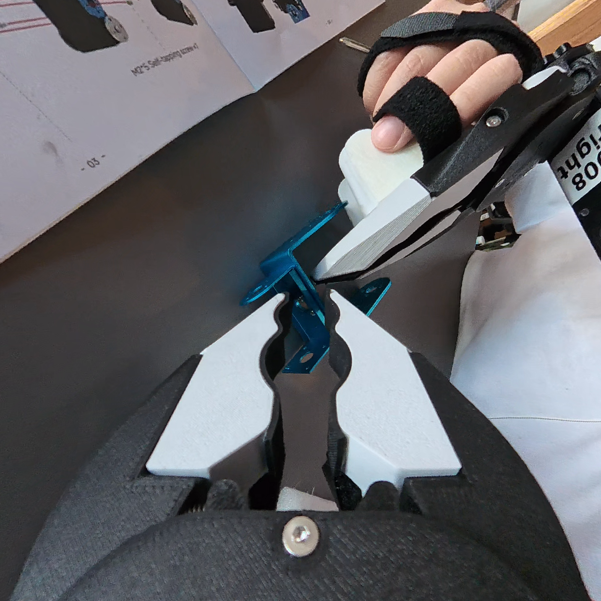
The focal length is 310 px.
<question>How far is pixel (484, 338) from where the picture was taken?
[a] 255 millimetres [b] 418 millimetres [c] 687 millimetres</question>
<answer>a</answer>
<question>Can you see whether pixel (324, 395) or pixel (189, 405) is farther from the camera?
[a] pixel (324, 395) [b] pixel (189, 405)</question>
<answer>a</answer>
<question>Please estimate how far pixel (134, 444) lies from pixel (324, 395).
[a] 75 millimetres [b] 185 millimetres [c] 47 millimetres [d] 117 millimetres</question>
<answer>d</answer>
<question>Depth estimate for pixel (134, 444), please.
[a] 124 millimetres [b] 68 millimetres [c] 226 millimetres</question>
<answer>b</answer>
